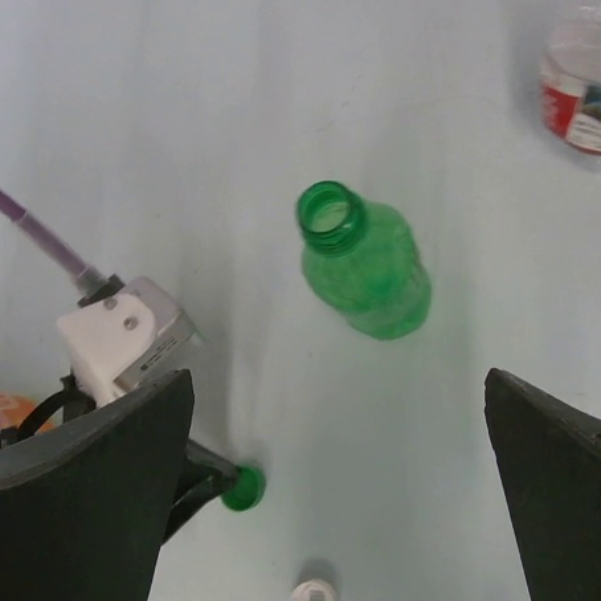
I need the green bottle at <363, 268> at the green cap at <248, 493>. Do I move it left or right in the picture?
left
where is the green cap at <248, 493> relative to the white cap at <313, 599> in camera left/right, up/down, forward/back terms? Give it in inches. Use signs: + is right and down and forward.
[-1.8, -2.4, 0.9]
Direction in the image for moving the green bottle at <363, 268> to the white cap at <313, 599>? Answer up or down.
down
Tell me whether the green cap at <248, 493> has to head closer to the camera or farther from the camera to reach the green bottle at <363, 268>.
closer
